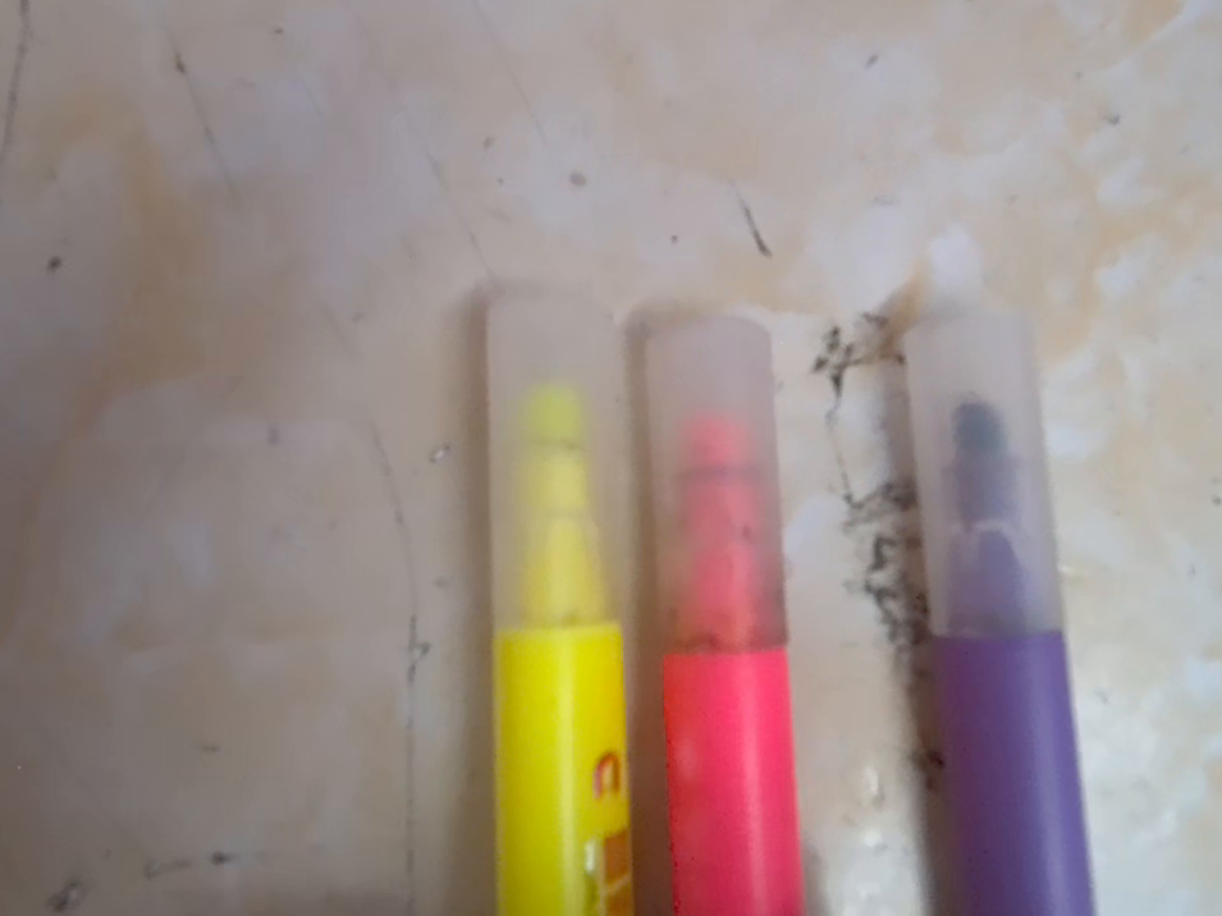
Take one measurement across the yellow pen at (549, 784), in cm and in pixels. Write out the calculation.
True size ≈ 1.4 cm
Edges: (496, 786), (625, 783)
Apparent size = sqrt((625 - 496)^2 + (786 - 783)^2) = 129 px
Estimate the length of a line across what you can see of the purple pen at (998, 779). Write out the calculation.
True size ≈ 1.5 cm
Edges: (943, 786), (1077, 771)
Apparent size = sqrt((1077 - 943)^2 + (786 - 771)^2) = 135 px
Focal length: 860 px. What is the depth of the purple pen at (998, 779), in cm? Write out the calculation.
Distance = focal length * true size / apparent size = 860 * 1.5 / 135 = 9.6 cm
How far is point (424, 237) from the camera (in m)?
0.110
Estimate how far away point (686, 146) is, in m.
0.113
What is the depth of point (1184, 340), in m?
0.116
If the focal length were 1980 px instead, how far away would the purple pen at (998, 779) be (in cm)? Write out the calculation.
Distance = focal length * true size / apparent size = 1980 * 1.5 / 135 = 22.0 cm
